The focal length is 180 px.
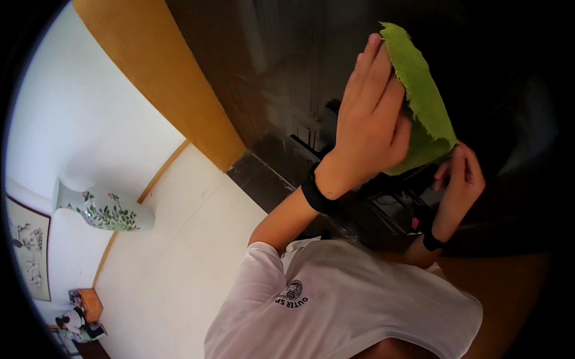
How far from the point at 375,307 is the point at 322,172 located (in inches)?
7.64

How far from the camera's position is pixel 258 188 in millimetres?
1713

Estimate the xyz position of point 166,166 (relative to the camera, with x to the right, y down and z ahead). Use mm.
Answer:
(-1529, -165, 1968)

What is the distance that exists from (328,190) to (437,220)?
0.212 metres

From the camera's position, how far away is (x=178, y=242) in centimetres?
174.1

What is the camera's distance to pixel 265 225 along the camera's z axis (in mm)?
326

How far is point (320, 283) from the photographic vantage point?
24.6 cm

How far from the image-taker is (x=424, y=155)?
0.696 ft

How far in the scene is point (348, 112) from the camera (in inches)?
7.05

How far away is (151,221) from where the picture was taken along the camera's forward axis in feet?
5.454

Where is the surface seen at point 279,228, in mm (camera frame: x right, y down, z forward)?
(-12, 80, 298)

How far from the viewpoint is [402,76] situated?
0.393ft

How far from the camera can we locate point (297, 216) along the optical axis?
11.06 inches

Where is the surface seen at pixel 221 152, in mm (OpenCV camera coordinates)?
(-561, -233, 1506)
